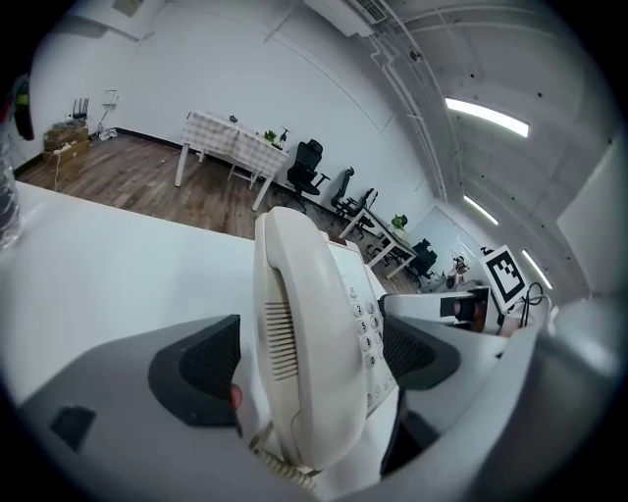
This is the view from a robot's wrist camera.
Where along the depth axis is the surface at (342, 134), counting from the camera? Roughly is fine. 236 cm.
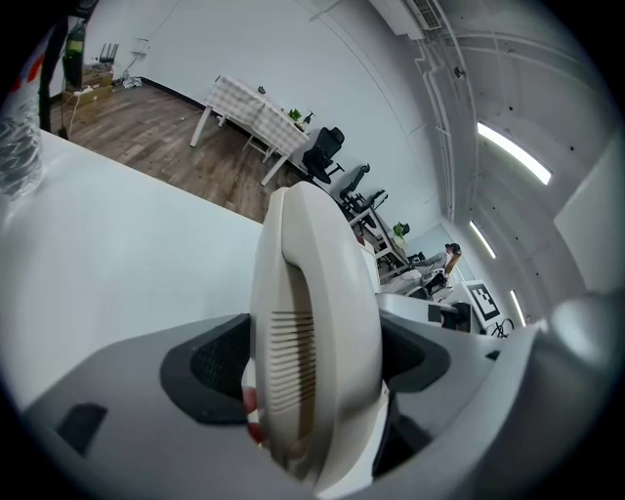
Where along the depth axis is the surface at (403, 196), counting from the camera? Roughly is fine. 355 cm.
